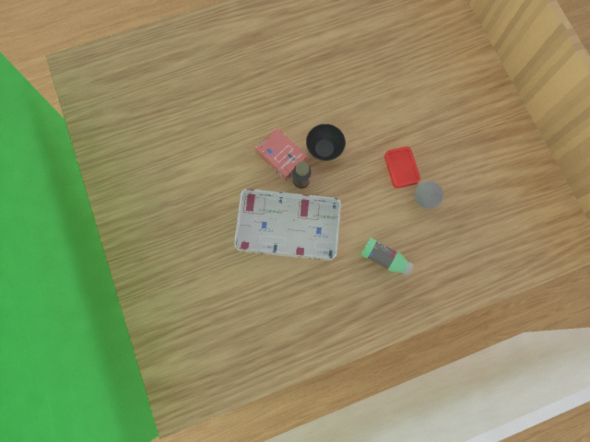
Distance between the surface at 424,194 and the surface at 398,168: 10.9 centimetres
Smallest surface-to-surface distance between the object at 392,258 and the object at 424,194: 12.4 centimetres
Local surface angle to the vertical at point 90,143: 90°
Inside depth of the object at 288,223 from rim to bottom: 2.8 centimetres
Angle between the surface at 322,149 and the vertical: 89°
